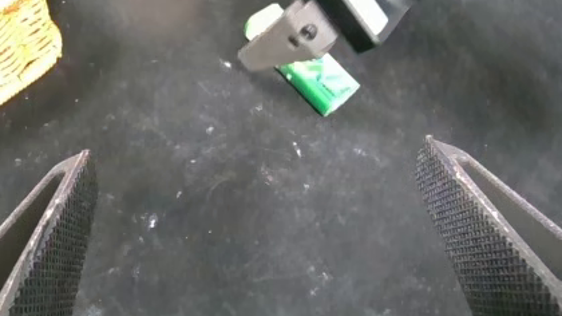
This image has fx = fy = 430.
### How far are the gum pack near [321, 82] and the spot at pixel [88, 27] from each other? I need it in centimeters. Just the number.
15.5

### What is the distance between the camera and the gum pack near [321, 82]? I need it in centimeters. Just the number.
28.3

### What is the distance between the camera and the spot at pixel [244, 127]? I need it in centimeters. Just the number.
27.3

